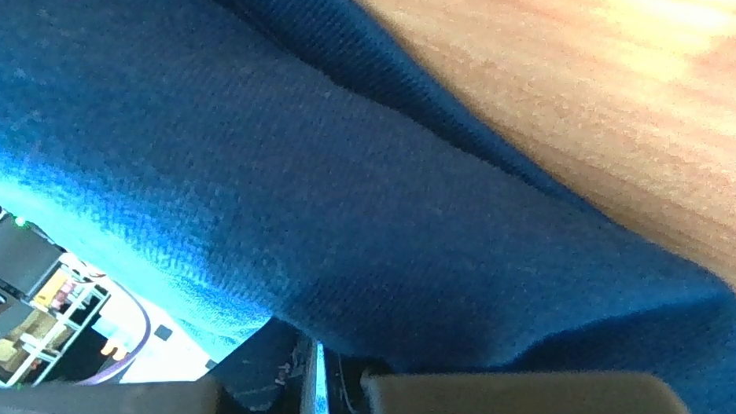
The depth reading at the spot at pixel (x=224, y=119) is 0.08 meters.
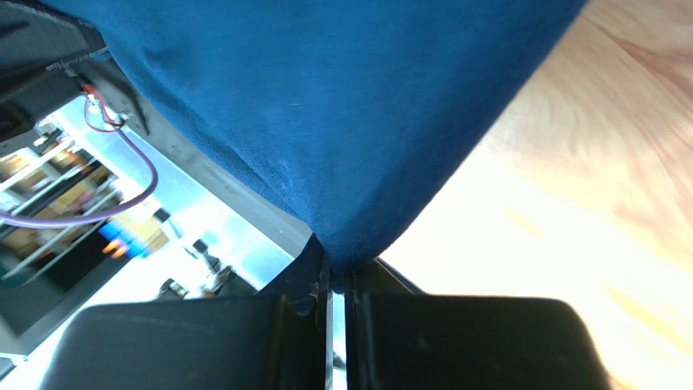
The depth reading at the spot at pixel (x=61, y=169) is 3.79 meters.
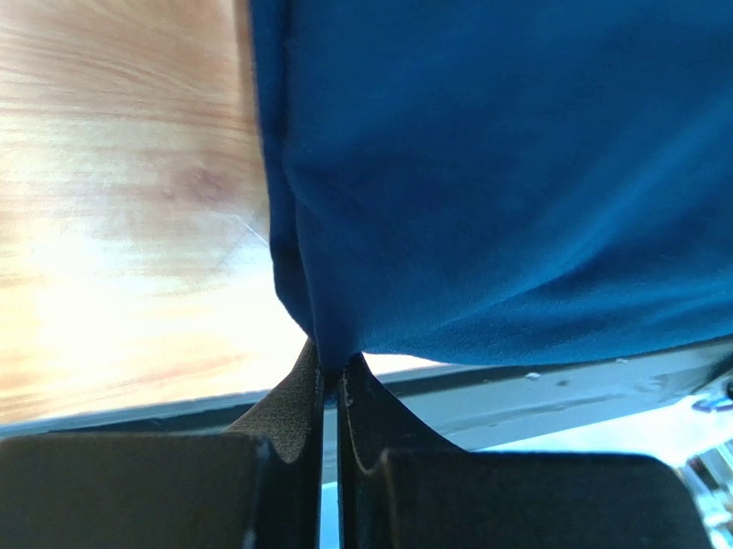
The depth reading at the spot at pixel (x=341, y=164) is 0.13 meters.
